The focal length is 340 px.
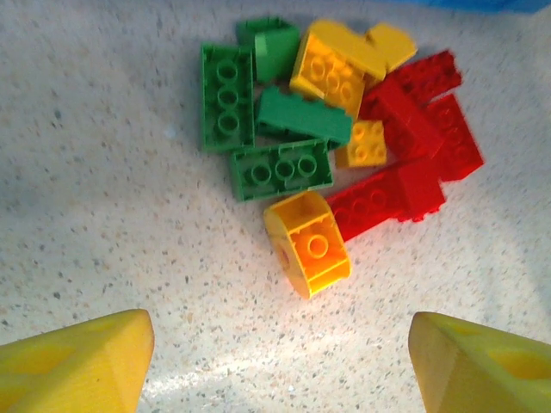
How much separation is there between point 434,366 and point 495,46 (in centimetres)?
34.0

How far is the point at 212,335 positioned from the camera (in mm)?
218

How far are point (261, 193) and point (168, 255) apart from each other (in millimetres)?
71

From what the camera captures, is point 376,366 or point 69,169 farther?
point 376,366

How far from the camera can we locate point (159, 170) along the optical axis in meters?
0.212

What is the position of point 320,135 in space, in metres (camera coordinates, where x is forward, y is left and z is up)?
(0.214, -0.029, 0.045)

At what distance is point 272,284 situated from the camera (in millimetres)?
232

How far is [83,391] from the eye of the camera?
0.063 m

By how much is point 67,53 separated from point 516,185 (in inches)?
14.77

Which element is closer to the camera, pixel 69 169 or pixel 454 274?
pixel 69 169

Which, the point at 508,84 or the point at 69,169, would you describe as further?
the point at 508,84

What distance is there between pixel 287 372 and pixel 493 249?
0.701 feet

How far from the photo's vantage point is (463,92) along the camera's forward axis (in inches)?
11.60

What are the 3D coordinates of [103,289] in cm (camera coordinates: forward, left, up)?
(19.9, 10.3, -5.0)

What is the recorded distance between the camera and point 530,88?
1.055 feet

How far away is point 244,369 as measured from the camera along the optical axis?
8.82 inches

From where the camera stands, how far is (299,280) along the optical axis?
207mm

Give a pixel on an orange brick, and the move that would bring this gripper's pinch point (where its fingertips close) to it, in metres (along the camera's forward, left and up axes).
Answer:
(308, 243), offset (0.104, -0.018, 0.012)
